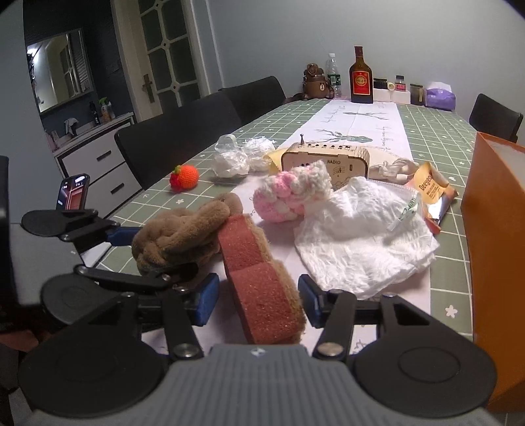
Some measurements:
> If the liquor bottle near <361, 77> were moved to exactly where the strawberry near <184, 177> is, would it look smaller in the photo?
no
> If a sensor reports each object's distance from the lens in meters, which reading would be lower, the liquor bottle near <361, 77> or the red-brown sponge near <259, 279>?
the red-brown sponge
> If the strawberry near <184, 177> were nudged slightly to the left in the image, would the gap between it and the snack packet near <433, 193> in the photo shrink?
no
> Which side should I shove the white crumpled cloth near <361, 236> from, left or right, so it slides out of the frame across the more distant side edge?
right
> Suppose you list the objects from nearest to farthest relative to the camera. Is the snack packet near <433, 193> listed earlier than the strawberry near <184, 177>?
yes
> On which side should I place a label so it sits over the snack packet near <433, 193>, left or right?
right
